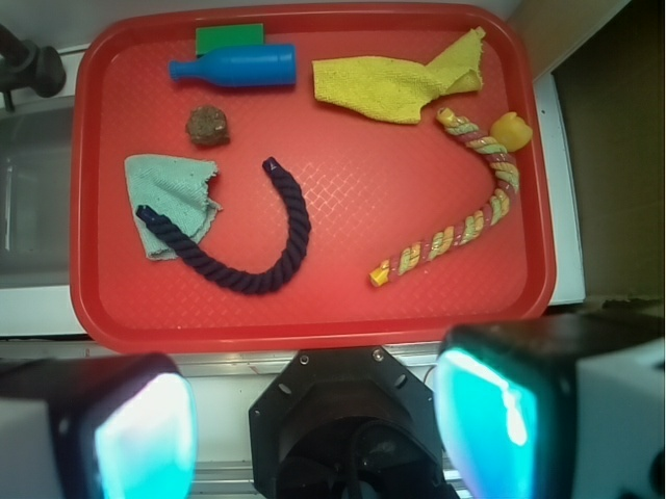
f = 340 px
Point (49, 98) appears at a camera distance of 309 mm.
The z-distance from the camera to point (55, 23) is 292 mm.
Point (55, 23) lies at a distance from point (574, 215) of about 526 mm.
The camera sees point (505, 215) at a depth of 301 mm.
The distance from the camera to point (214, 441) is 287 mm.
In this image, the depth of point (37, 34) is roughly 299 mm.
